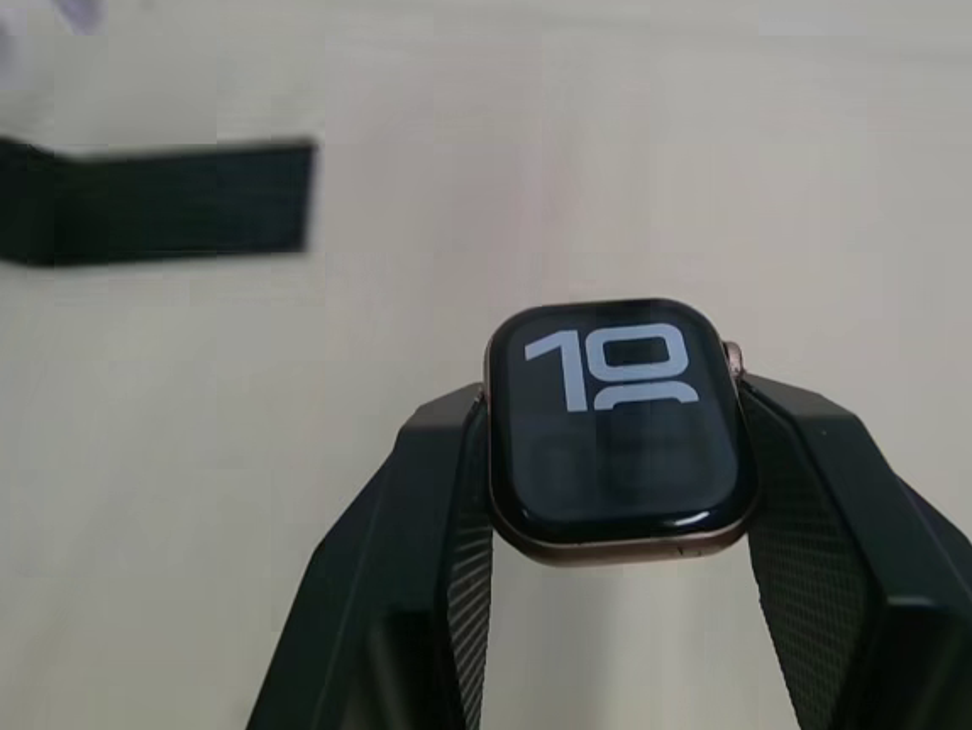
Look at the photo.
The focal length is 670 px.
The span of the watch from edge to edge is 3.4 cm.
